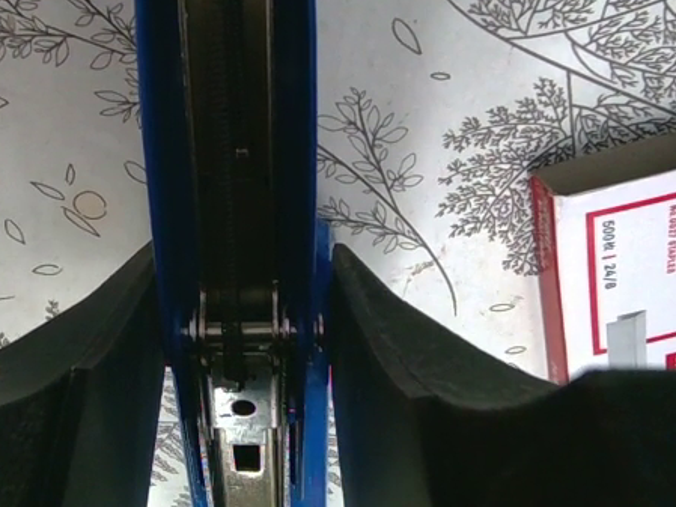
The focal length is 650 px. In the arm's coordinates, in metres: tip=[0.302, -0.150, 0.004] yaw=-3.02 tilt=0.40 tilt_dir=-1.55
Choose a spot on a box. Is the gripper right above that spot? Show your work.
Box: pixel (636, 205)
Spot straight below the gripper: (251, 252)
Offset right in the image: about 0.078 m
Offset up in the image: about 0.019 m
Image right, in the arm's axes = (cos(yaw), sin(yaw)) = (cos(-3.02), sin(-3.02)) = (-0.993, -0.121)
Image up, in the arm's axes = (-sin(yaw), cos(yaw)) = (0.121, -0.993)
Move = offset right * image right + offset up * image up = 0.078 * (-0.993, -0.121) + 0.019 * (0.121, -0.993) = (-0.075, -0.028) m
Goal = tip + move = (0.302, -0.150) + (-0.075, -0.028) = (0.227, -0.178) m
Length of the move = sqrt((-0.075)^2 + (-0.028)^2) = 0.080 m
Lined up (within 0.02 m)? 0.080 >= 0.02, so no
